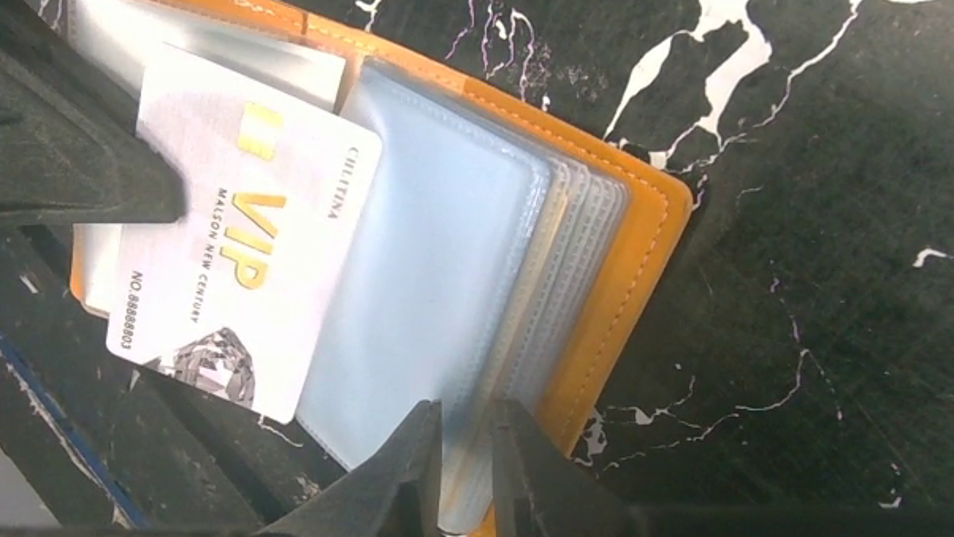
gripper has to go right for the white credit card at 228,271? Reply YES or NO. NO.
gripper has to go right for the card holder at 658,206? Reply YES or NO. YES.
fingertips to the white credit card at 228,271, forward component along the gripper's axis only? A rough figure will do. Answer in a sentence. Looking down the gripper's axis, the fingertips are behind the white credit card at 228,271 by 4 cm.
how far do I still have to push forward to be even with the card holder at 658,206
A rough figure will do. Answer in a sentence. The forward distance from the fingertips along the gripper's pointing direction to the card holder at 658,206 is 2 cm.
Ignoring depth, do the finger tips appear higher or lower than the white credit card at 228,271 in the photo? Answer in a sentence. The finger tips are lower in the photo.
